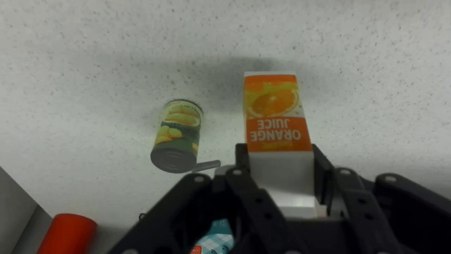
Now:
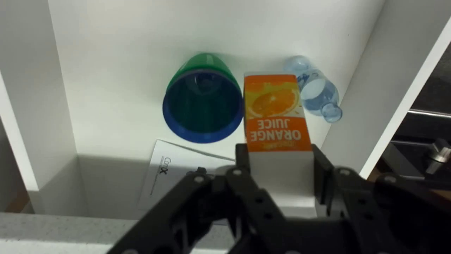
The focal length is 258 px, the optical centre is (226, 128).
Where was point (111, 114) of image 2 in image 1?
out of view
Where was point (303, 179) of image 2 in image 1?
moved
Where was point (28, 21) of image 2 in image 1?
out of view
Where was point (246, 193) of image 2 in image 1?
on the gripper
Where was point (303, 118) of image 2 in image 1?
moved
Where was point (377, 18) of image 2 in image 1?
out of view
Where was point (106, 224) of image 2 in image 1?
out of view
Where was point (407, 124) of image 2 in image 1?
out of view
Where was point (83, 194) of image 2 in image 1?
out of view
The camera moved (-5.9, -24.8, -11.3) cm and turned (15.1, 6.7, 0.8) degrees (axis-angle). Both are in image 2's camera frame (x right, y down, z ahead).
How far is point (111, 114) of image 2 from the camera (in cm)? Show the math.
In image 1: out of view, so can't triangulate
Depth by eye ~ 35.6 cm
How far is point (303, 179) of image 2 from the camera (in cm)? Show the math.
In image 1: it moved, so can't triangulate
Depth by eye ~ 15.1 cm
